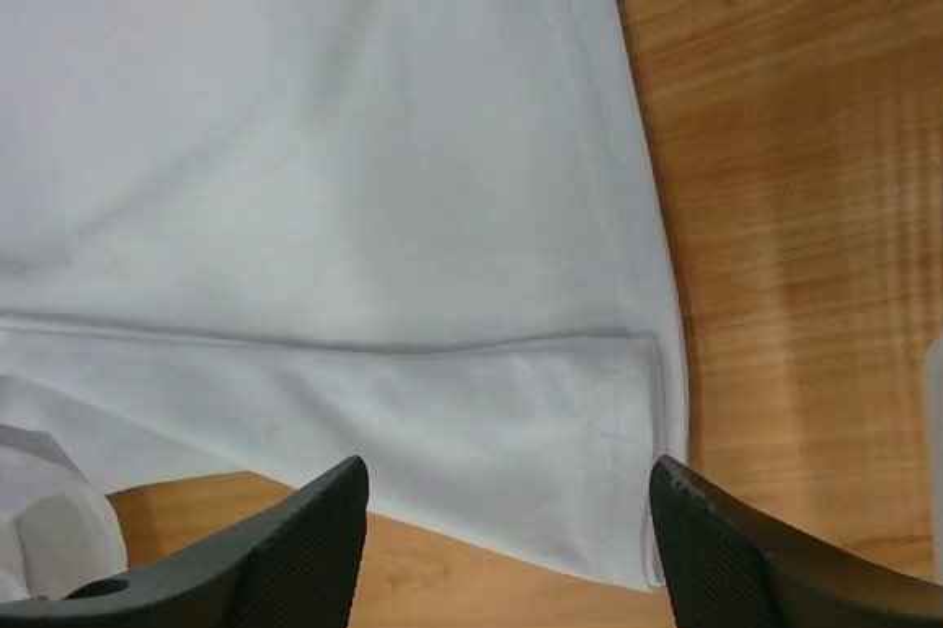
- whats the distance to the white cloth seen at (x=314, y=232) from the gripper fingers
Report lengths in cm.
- 12.8 cm
